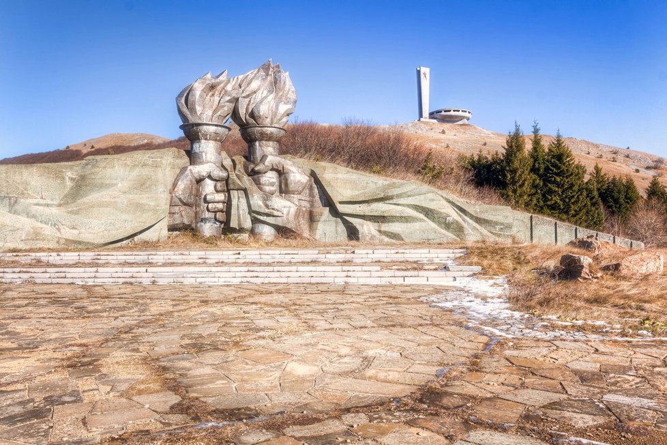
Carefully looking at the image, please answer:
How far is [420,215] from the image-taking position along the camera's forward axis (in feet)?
45.5

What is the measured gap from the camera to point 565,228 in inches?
561

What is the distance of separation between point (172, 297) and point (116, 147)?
39533 millimetres

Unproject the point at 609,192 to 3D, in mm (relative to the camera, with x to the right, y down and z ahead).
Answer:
(11448, -1231, 22797)

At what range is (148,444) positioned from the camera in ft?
7.65

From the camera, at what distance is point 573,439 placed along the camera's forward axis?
2350 millimetres

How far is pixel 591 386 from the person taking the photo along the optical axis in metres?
3.10

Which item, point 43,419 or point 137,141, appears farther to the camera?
point 137,141

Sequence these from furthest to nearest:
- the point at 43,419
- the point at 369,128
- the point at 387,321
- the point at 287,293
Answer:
the point at 369,128, the point at 287,293, the point at 387,321, the point at 43,419

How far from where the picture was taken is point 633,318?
491cm

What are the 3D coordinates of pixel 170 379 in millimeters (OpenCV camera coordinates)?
(-970, 930, 3264)

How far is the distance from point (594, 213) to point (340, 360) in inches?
718

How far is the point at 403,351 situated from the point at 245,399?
1.42 meters

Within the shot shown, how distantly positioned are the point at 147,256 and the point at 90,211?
287cm

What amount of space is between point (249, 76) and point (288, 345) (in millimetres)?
11514

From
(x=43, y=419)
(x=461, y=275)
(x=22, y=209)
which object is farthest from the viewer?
(x=22, y=209)

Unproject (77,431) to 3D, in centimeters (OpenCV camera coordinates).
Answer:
(-116, 94, 248)

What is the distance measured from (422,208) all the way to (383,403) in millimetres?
11325

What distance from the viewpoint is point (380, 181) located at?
14164 mm

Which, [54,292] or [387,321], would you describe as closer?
[387,321]

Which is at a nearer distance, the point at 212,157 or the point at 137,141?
the point at 212,157

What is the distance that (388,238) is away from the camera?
13867 mm

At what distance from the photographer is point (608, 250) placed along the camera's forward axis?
860 cm
